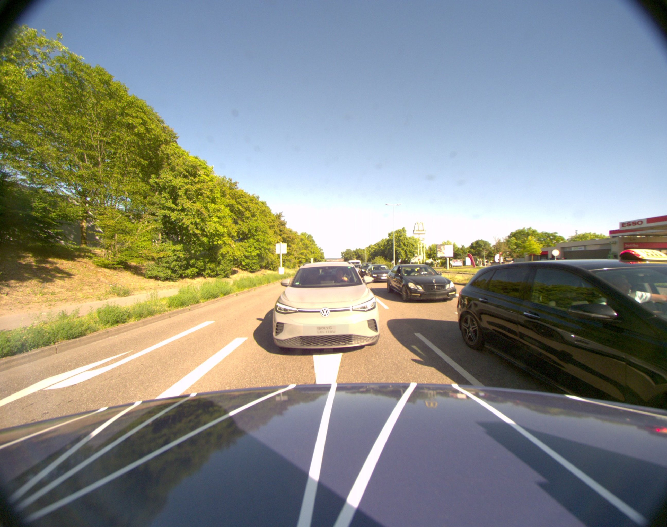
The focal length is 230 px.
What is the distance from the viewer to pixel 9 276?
898 centimetres

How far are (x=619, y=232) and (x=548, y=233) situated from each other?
31535mm

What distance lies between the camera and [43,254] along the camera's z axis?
11.6 m

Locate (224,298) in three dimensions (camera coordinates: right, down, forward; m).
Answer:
(-5.45, 1.59, 11.52)

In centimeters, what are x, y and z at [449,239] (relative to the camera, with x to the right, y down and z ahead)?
(3367, -774, 6886)

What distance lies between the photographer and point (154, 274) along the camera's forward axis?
1380 cm

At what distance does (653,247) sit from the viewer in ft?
114

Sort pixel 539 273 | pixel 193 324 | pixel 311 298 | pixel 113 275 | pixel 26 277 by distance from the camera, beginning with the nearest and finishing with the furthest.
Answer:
pixel 539 273
pixel 311 298
pixel 193 324
pixel 26 277
pixel 113 275

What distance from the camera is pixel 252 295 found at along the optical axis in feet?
46.3

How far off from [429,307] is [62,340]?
31.9 ft

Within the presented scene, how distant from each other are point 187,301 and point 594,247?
183ft

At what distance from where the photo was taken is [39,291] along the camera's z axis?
29.3 feet

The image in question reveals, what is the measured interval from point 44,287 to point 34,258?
3196mm

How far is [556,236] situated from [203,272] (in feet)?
269

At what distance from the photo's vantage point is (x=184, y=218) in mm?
13724

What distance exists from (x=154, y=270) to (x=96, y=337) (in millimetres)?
10438

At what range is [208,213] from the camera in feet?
54.3

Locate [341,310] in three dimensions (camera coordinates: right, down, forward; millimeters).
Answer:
(110, 715, 3754)

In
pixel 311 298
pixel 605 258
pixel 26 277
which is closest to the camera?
pixel 311 298

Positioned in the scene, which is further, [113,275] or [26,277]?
[113,275]

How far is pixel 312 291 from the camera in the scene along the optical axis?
4675 millimetres

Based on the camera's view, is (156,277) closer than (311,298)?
No

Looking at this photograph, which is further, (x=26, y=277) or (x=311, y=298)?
(x=26, y=277)
